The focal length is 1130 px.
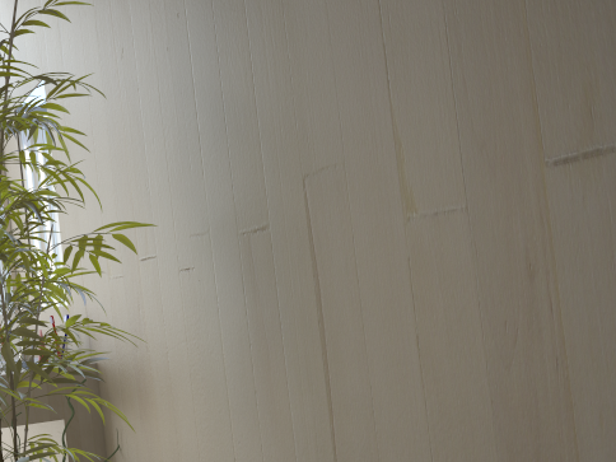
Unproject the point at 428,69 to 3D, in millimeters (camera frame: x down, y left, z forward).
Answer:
(-242, -178, 1726)

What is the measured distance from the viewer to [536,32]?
1485 millimetres

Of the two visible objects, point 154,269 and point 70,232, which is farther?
point 70,232

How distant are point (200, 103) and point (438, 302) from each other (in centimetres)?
108

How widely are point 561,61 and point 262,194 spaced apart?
100 cm

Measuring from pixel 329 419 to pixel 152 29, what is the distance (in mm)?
1260

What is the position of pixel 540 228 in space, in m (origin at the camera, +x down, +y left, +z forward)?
(0.00, -0.30, 1.51)

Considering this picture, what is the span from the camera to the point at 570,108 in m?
1.44

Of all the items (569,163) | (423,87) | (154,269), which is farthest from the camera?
(154,269)

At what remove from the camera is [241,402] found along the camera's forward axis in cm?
257

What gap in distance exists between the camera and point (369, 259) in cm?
194

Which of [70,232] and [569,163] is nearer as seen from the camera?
[569,163]

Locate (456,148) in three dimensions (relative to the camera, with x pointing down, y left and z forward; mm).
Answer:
(-120, -214, 1674)

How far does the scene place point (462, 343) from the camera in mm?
1703

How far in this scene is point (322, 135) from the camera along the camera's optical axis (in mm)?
2069

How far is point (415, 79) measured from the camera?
69.3 inches

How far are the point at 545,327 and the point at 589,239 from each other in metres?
0.15

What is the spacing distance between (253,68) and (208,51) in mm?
271

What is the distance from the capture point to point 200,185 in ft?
8.83

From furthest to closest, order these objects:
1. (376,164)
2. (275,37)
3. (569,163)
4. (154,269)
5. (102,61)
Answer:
(102,61), (154,269), (275,37), (376,164), (569,163)

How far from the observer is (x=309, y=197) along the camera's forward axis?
214 centimetres

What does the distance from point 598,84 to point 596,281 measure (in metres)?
0.24

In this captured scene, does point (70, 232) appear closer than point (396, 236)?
No
